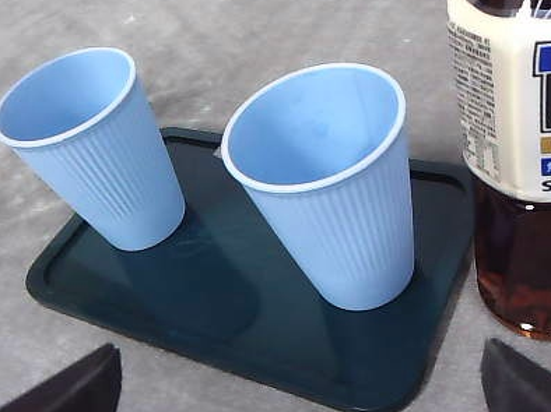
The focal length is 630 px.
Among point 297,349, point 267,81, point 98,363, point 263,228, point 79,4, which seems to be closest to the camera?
point 98,363

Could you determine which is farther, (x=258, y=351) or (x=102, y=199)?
(x=102, y=199)

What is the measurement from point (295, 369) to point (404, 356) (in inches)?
2.14

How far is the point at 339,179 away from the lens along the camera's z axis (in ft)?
0.805

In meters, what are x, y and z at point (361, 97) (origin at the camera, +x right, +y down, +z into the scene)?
(0.040, -0.051, 0.295)

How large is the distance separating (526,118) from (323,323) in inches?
6.56

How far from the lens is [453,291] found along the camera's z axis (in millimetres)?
320

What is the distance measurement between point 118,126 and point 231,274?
0.344 feet

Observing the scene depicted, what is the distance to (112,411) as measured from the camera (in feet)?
0.390

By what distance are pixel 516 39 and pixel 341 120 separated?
13.6 centimetres

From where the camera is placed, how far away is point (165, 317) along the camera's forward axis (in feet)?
1.184

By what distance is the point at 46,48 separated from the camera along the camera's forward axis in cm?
64.2

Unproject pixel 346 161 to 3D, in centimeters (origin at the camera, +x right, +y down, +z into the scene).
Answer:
(3.7, -2.3, 32.5)

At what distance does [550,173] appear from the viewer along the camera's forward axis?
8.30 inches

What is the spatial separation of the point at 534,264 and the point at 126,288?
0.780 ft

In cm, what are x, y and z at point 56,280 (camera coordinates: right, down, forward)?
(-13.9, 4.7, 40.9)

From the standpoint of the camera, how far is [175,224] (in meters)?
0.406

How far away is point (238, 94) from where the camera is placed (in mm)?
494

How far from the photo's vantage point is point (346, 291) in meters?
0.310

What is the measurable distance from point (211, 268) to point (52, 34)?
1.319 feet

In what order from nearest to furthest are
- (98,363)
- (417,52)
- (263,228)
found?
1. (98,363)
2. (263,228)
3. (417,52)

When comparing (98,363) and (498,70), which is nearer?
(98,363)

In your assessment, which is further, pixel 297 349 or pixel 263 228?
pixel 263 228
